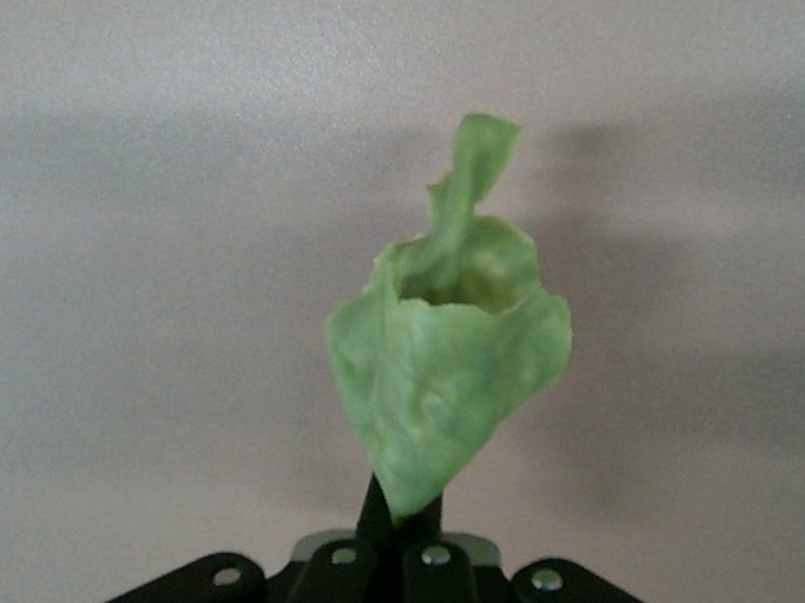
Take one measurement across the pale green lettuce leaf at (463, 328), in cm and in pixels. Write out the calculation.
True size ~ 4.1 cm
Edges: (373, 268), (549, 386)
Size in the image = sqrt((549 - 373)**2 + (386 - 268)**2) = 212 px
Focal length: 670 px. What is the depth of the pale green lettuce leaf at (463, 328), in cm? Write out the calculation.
Depth = focal length * true size / size in the image = 670 * 4.1 / 212 = 13.0 cm
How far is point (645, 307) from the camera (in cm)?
22.6
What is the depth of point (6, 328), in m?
0.273
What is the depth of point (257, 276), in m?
0.247
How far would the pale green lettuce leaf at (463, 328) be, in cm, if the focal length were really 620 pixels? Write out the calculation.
Depth = focal length * true size / size in the image = 620 * 4.1 / 212 = 12.0 cm
